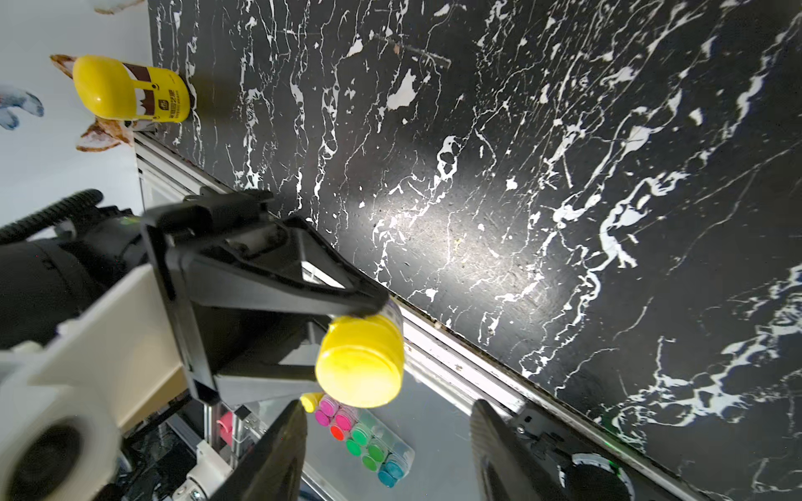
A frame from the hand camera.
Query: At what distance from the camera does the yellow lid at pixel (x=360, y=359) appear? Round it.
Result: Approx. 4 in.
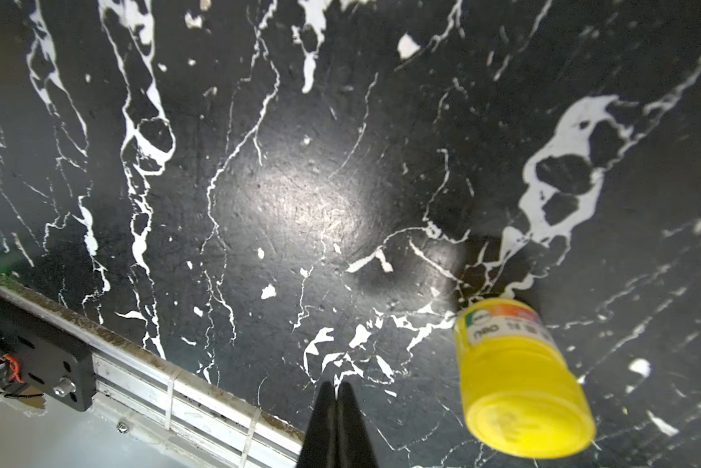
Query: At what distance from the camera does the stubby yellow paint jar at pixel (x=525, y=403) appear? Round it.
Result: Approx. 3 in.
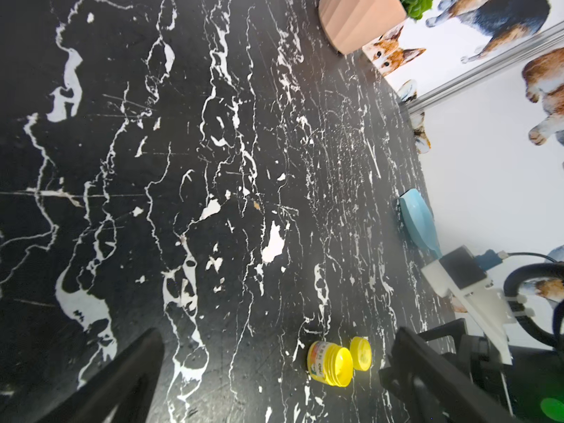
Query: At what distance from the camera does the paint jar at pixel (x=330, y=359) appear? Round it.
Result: Approx. 8 in.
